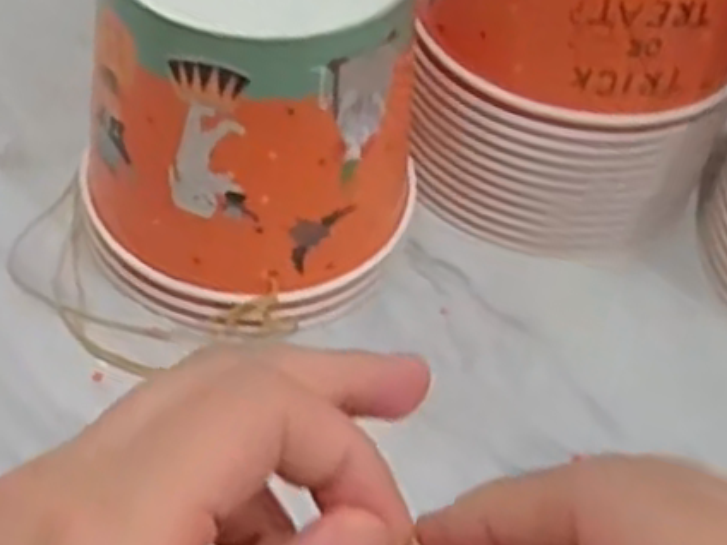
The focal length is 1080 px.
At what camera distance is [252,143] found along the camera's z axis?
0.426m

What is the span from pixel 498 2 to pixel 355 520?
1.015ft

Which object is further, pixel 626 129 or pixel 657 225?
pixel 657 225

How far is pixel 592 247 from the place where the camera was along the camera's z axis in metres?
0.553

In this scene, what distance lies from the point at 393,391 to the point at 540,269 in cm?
31.3

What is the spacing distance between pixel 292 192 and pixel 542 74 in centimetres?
12.6

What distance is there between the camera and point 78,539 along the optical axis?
18.3 cm

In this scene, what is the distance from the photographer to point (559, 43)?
1.528 ft

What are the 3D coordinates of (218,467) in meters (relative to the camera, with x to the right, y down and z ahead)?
(-0.026, 0.035, 0.197)

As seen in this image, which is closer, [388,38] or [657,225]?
[388,38]

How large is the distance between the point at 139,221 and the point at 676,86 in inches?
9.51

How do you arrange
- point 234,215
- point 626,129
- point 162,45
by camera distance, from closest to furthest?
point 162,45, point 234,215, point 626,129

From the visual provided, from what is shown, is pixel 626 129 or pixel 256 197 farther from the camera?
pixel 626 129

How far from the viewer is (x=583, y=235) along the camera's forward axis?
551mm

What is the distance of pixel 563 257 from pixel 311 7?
0.203m

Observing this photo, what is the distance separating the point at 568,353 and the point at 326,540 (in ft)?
1.099

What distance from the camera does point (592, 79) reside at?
47.4 centimetres

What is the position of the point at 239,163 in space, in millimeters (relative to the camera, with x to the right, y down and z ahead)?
(-50, -44, 434)

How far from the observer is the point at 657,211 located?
55.2 centimetres

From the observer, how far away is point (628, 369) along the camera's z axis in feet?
1.751

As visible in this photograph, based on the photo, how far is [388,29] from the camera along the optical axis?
0.421m

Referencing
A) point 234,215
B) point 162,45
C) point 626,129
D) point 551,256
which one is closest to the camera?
point 162,45

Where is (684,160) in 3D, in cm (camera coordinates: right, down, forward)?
(15.4, -5.5, 54.1)
